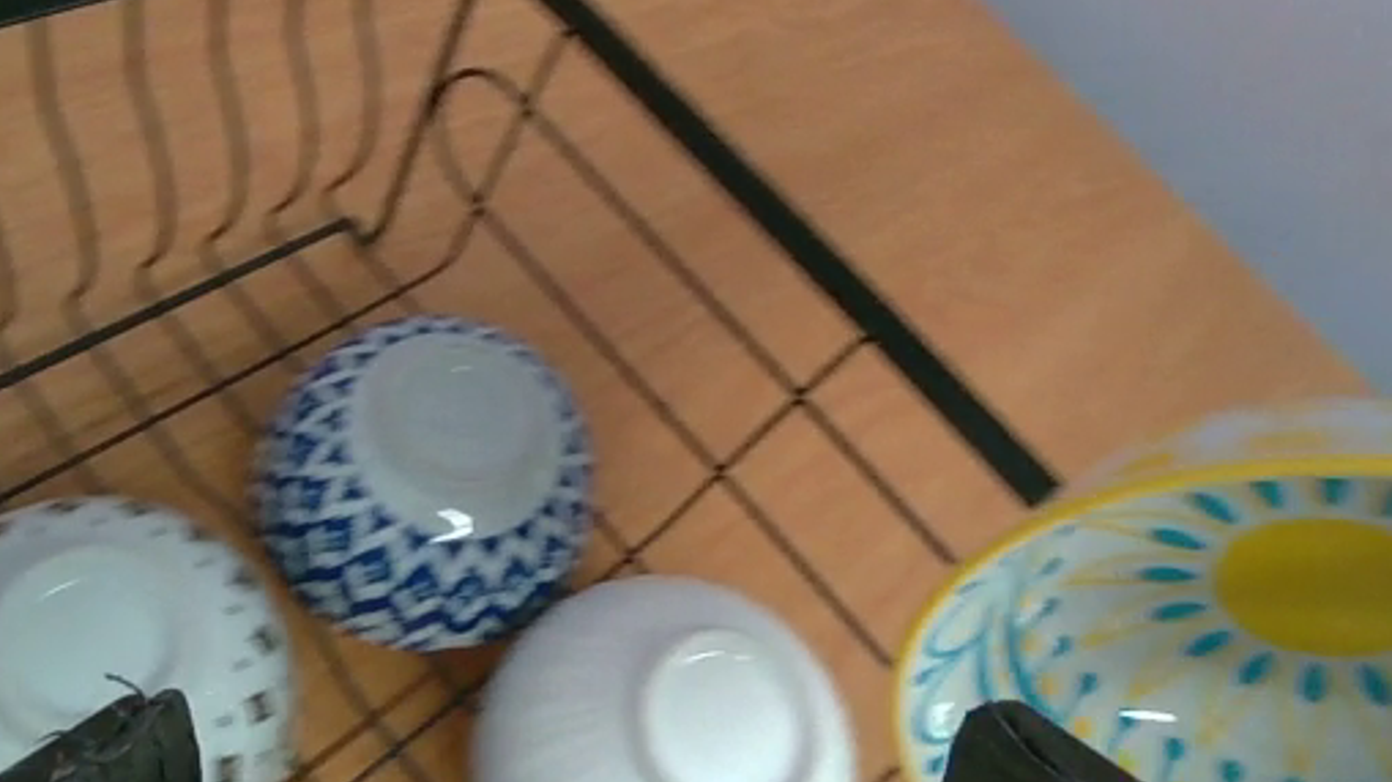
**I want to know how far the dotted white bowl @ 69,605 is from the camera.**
26 cm

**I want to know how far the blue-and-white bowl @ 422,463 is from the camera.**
32 cm

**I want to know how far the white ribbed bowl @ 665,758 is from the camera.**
28 cm

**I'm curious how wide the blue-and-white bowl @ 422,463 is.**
11 cm

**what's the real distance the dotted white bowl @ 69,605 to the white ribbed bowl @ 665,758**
16 cm

